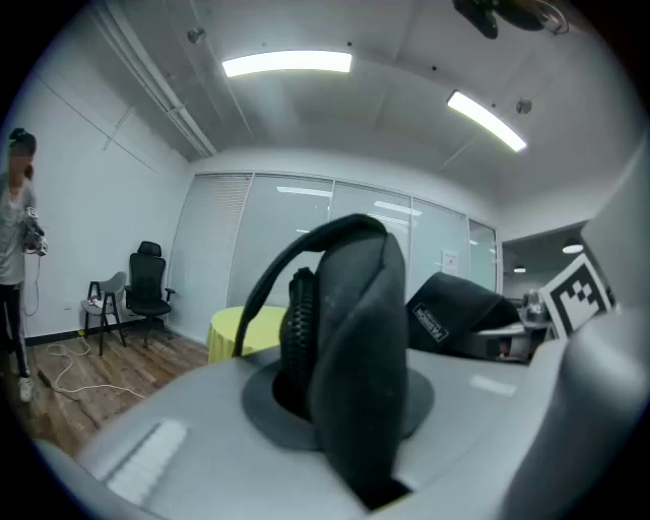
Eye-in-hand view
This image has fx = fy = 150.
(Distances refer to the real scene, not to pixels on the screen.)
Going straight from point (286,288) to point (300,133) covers 7.6 ft.
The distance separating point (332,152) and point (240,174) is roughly 4.5 ft.
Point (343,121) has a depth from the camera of 6.8 ft.
